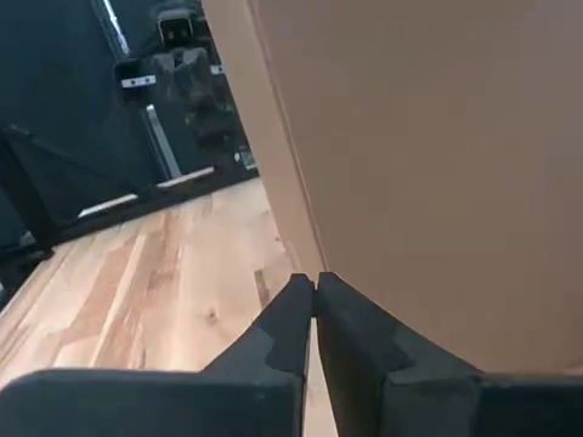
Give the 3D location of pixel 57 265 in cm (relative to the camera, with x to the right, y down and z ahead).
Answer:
(-37.8, 7.5, 61.5)

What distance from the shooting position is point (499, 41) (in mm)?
150

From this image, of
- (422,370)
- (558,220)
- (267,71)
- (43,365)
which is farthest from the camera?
(43,365)

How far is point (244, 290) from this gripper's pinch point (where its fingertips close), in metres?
0.311

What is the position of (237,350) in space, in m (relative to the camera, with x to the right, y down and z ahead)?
(-0.009, 0.021, 0.064)

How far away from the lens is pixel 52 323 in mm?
452

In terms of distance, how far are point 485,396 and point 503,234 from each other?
0.173 m

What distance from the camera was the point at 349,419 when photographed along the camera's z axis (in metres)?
0.075

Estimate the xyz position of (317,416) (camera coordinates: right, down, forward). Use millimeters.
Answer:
(17, 129, 256)

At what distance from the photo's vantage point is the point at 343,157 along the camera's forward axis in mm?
159

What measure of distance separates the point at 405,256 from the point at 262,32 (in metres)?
0.114

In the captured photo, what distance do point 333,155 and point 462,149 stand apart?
5.4 cm

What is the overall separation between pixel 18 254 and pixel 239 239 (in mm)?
454

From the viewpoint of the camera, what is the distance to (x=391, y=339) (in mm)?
68

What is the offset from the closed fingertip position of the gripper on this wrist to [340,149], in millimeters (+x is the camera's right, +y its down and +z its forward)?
(14, -46, 48)

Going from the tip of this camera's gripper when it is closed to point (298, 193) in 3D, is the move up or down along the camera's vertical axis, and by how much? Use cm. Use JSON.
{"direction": "up", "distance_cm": 3.0}

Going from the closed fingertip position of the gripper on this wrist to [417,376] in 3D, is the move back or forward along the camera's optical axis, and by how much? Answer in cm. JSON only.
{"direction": "back", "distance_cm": 5.3}

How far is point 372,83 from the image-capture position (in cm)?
14.9

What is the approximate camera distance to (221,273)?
453 mm

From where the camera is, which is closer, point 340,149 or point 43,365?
point 340,149

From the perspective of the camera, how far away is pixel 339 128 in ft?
0.505

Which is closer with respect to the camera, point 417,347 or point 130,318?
point 417,347

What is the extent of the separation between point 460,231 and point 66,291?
51.9cm

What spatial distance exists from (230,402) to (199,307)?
1.272 feet

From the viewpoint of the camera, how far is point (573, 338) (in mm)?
226

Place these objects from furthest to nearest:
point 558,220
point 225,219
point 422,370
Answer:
point 225,219 > point 558,220 > point 422,370

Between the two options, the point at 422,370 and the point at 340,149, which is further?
the point at 340,149
